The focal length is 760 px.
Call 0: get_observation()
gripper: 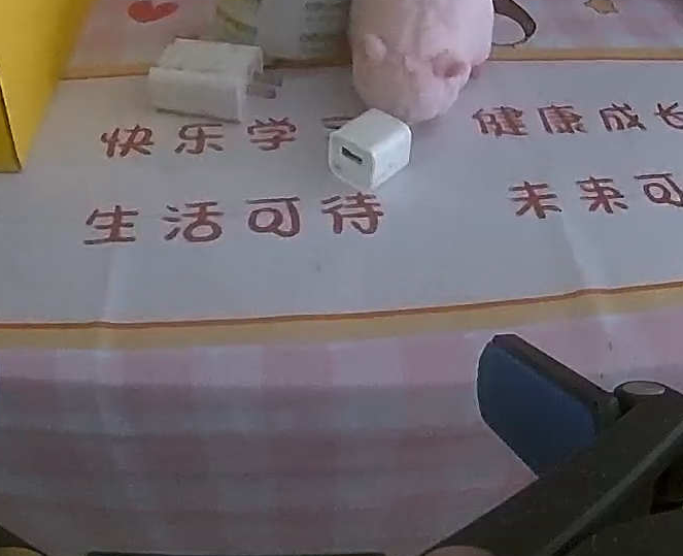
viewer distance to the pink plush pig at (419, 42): 35.5 cm.
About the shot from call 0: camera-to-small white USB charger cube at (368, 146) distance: 34.7 cm.
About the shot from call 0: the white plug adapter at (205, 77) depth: 38.1 cm.
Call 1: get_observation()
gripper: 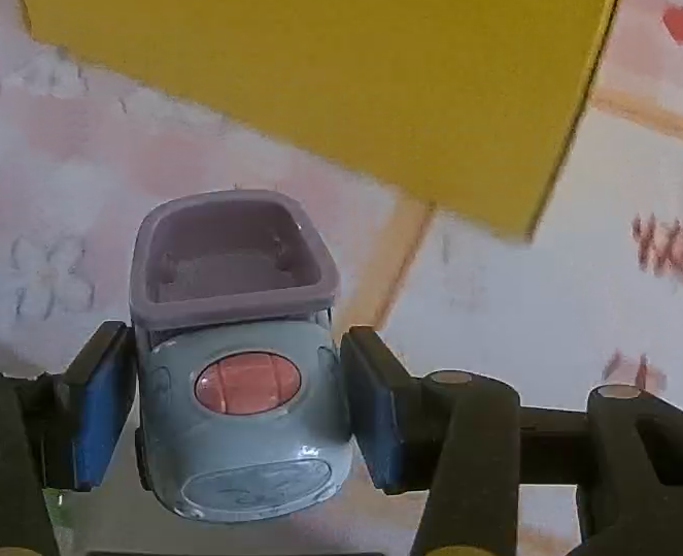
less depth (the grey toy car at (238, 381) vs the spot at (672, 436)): The spot at (672, 436).
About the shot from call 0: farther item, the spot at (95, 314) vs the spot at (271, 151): The spot at (271, 151).
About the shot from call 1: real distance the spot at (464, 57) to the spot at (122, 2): 13.8 cm.
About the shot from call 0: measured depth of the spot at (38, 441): 29.6 cm.
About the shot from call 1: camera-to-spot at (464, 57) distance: 22.3 cm.
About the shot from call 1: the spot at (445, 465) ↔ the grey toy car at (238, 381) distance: 4.8 cm.
